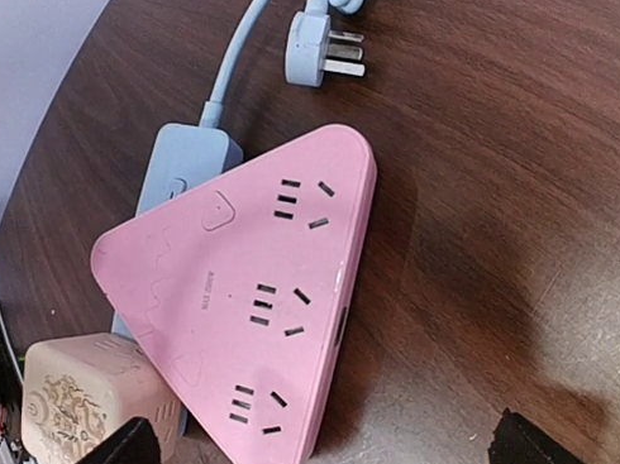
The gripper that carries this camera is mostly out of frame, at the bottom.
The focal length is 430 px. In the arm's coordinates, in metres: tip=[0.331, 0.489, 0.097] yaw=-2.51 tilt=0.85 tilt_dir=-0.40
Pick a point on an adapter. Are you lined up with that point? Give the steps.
Adapter: at (229, 282)
Going straight down, the gripper lands at: (426, 400)
Gap right in the image: about -0.062 m
Gap up in the image: about 0.049 m
Image right, in the arm's axes = (cos(yaw), sin(yaw)) = (cos(-2.51), sin(-2.51)) = (-0.807, -0.590)
Image up, in the arm's axes = (-sin(yaw), cos(yaw)) = (0.590, -0.807)
Move = gap right * image right + gap up * image up = -0.062 * (-0.807, -0.590) + 0.049 * (0.590, -0.807) = (0.079, -0.003) m
Goal = tip + move = (0.331, 0.489) + (0.079, -0.003) = (0.410, 0.486) m
Distance to move = sqrt(0.079^2 + (-0.003)^2) = 0.079 m
Lined up (within 0.02 m)? 0.079 >= 0.02, so no
